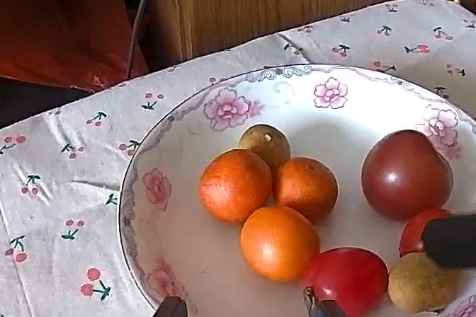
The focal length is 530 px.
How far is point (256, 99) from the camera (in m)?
0.287
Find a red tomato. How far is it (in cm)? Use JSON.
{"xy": [349, 277], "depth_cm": 20.0}
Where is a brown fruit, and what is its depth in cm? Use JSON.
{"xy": [420, 286], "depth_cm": 19.5}
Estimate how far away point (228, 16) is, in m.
0.354
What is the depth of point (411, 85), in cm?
27.5
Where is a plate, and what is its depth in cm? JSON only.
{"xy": [333, 110], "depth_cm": 28.9}
